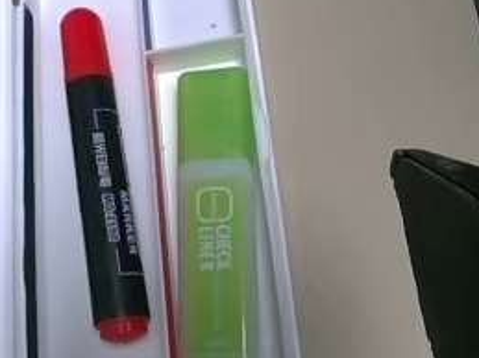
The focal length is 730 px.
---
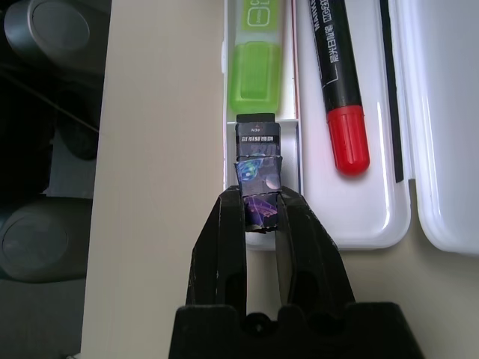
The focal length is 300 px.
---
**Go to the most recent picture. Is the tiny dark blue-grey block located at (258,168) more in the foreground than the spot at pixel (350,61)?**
yes

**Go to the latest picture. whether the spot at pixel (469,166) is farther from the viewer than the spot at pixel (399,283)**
no

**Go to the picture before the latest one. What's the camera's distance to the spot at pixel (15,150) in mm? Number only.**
252

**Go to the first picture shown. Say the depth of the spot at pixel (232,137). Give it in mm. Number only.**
244

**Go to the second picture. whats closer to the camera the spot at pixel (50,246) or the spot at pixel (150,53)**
spot at pixel (150,53)

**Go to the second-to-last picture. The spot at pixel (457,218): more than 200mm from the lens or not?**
no

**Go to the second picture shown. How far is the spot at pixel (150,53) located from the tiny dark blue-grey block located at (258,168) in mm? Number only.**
114

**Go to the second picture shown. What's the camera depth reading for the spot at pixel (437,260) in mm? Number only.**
140

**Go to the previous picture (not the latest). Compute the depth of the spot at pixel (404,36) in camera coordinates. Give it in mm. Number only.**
263

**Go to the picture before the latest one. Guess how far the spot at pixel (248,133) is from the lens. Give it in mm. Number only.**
246

